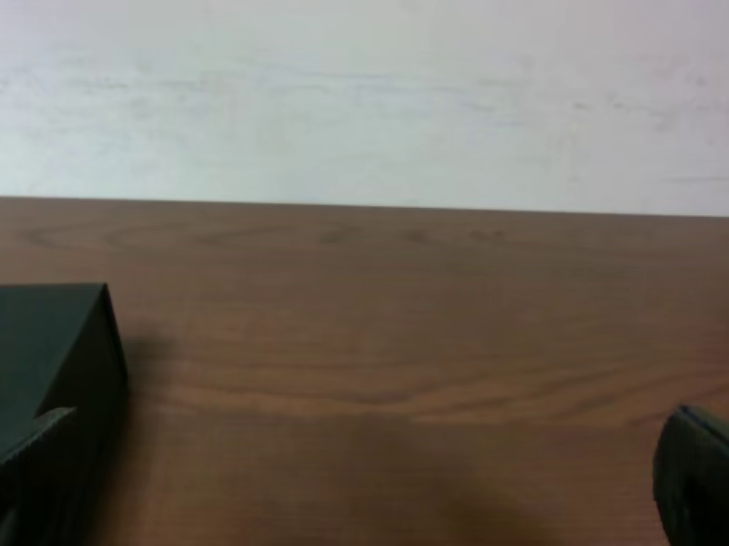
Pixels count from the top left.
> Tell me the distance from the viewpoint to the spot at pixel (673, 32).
About 538mm from the camera.
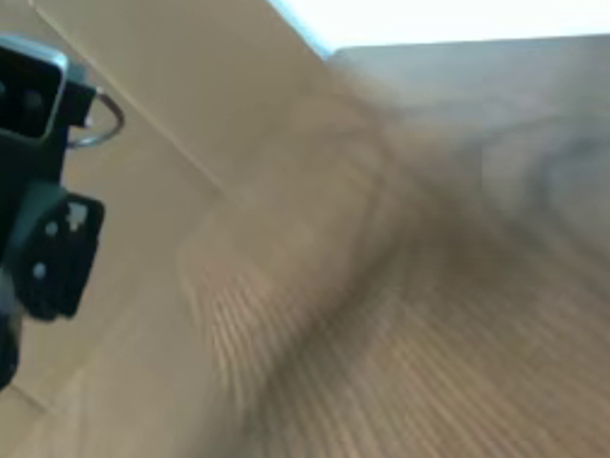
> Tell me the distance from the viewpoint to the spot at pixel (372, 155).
About 700mm from the camera.
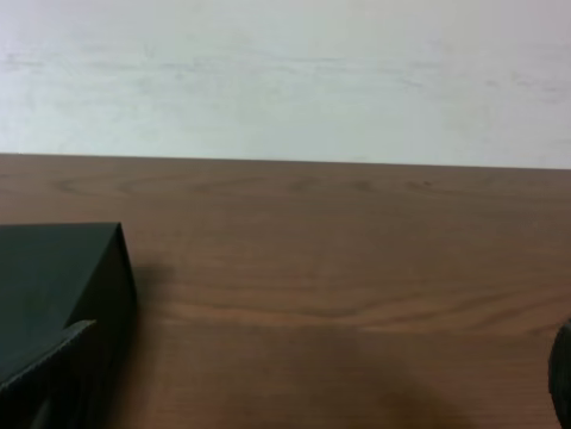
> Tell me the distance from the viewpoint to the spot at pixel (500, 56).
About 528mm from the camera.
